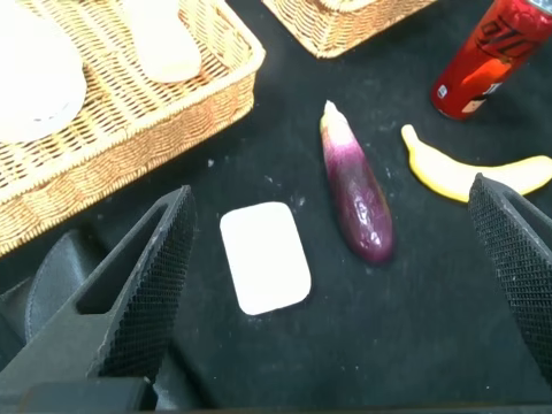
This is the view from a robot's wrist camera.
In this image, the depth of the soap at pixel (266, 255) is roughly 29.8 cm.
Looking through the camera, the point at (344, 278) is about 32.3 cm away.
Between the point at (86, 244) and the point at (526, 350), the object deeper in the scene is the point at (526, 350).
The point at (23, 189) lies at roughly 24.6 cm from the camera.
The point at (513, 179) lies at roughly 36.7 cm from the camera.
